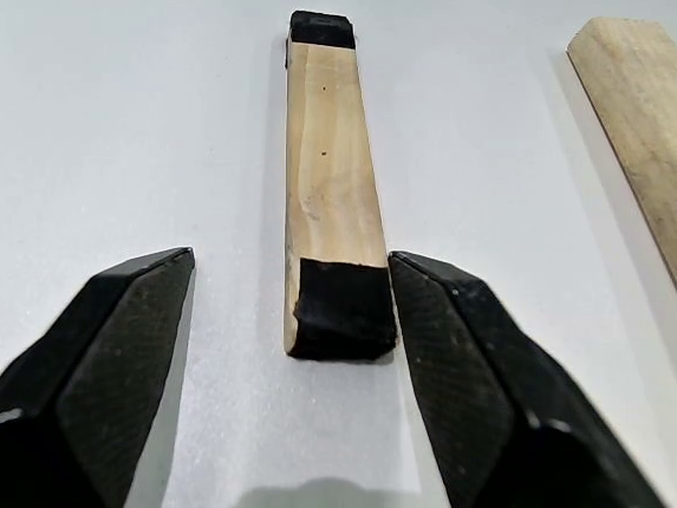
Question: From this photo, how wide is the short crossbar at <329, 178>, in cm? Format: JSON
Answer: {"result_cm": 2.7}

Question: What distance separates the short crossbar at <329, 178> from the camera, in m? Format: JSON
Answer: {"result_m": 0.108}

